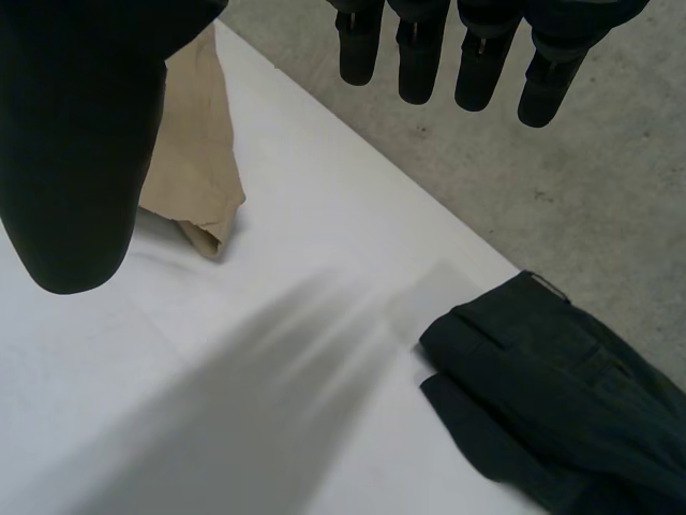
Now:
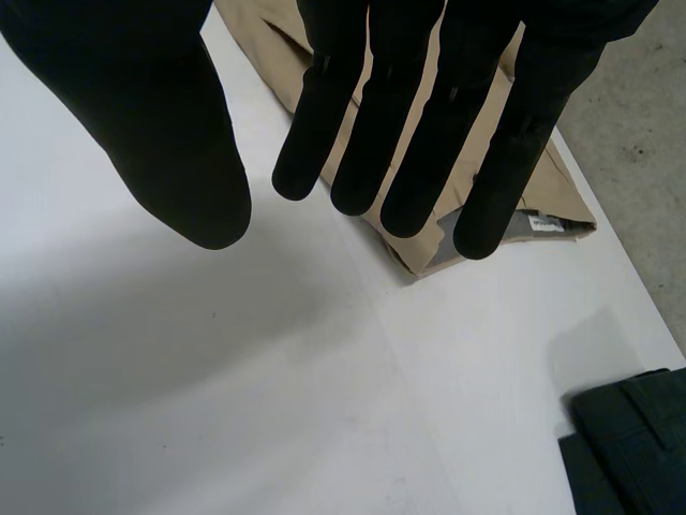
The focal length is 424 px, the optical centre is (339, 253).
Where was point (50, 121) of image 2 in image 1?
out of view
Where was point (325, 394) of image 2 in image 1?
[193, 337]
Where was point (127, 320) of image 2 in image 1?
out of view
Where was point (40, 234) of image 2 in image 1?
out of view
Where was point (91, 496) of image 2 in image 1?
out of view
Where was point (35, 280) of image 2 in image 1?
out of view
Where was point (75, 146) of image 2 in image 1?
out of view
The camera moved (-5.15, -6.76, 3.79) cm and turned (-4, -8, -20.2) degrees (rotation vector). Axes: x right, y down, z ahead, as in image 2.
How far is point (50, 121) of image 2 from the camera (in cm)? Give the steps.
Match in image 1: out of view, so can't triangulate
Estimated depth ~ 19.1 cm
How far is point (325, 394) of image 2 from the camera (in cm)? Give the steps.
Match in image 1: (193, 337)
Lens distortion: small
Corrected for the turn = (193, 337) rotated by (4, 8, 20.2) degrees = (243, 262)
Shift in y = 262 - 394 = -132 px
Pixels from centre = 262 - 253 = 9 px
Depth = (focal length * move down - pixels from centre * move ahead) / shift = (424 * (-6.76) - 9 * 3.79) / (-132) = (-2866.24 - 34.11) / (-132) = -2900.35 / (-132) = 22.0 cm
